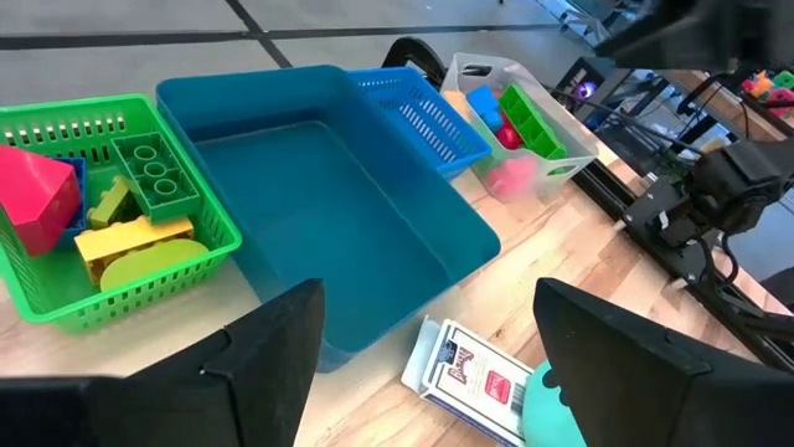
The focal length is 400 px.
The arm's lateral step to align the jaws with the large blue bin at x=354, y=219 is 55 mm left.
For the fingertips to be even with the large blue bin at x=354, y=219, the arm must advance 270 mm.
